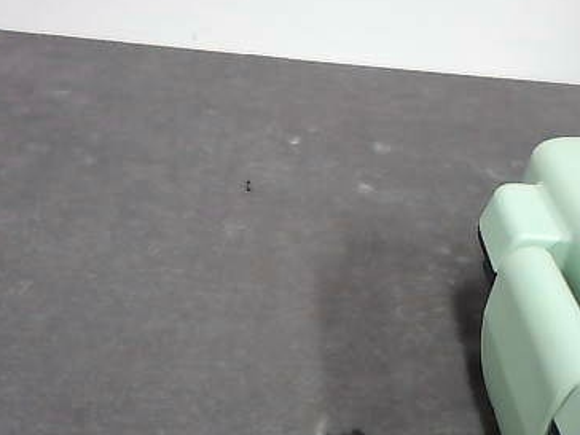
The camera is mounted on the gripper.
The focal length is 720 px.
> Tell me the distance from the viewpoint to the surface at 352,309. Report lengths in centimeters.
35.3 cm
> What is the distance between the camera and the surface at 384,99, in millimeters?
630 mm
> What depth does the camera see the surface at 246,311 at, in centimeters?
34.6 cm
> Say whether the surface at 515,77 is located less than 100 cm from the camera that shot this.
yes
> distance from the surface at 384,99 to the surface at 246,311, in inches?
13.2 in
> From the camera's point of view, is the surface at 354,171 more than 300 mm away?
yes
